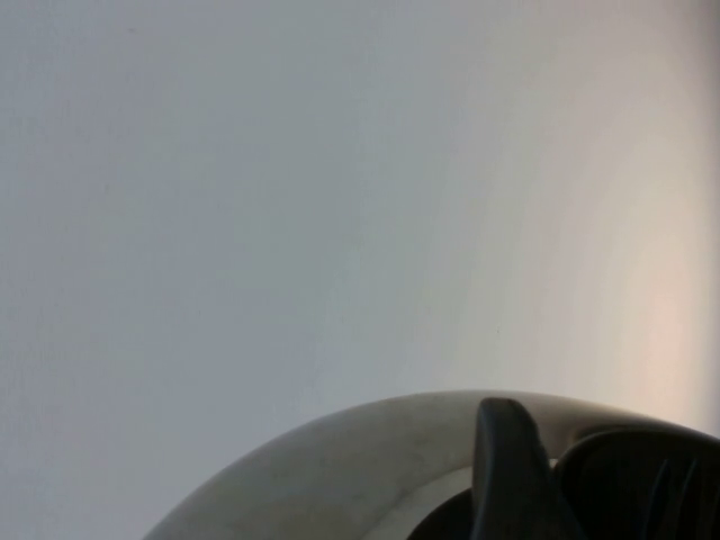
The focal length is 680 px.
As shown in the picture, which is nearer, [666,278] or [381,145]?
[381,145]

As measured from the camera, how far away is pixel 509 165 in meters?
0.406

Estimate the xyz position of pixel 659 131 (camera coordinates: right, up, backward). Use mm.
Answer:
(209, 102, -473)

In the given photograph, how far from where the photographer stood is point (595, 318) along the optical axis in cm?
45.9

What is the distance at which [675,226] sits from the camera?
491mm

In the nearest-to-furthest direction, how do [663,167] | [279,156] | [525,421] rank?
[525,421] → [279,156] → [663,167]

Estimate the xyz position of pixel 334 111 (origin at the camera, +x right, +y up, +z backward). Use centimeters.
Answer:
(-1.1, 8.3, -33.9)

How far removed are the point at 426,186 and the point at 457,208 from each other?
2.6 centimetres

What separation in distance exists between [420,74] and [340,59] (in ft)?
0.163

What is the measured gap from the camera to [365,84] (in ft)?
1.137

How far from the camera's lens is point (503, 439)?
0.312 feet

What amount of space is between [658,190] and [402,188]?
0.218 metres

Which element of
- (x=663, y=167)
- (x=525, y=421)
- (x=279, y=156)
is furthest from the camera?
(x=663, y=167)

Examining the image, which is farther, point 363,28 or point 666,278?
point 666,278

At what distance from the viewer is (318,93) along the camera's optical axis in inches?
13.13

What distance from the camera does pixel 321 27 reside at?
33.1cm

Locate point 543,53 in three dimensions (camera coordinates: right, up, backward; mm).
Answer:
(113, 135, -411)

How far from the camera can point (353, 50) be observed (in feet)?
1.121

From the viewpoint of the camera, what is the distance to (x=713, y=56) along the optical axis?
0.496 meters

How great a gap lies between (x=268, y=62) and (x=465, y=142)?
0.125 m

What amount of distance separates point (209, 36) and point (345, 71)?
0.070 meters

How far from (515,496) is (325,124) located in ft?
0.912

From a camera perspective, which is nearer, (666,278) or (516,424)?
(516,424)
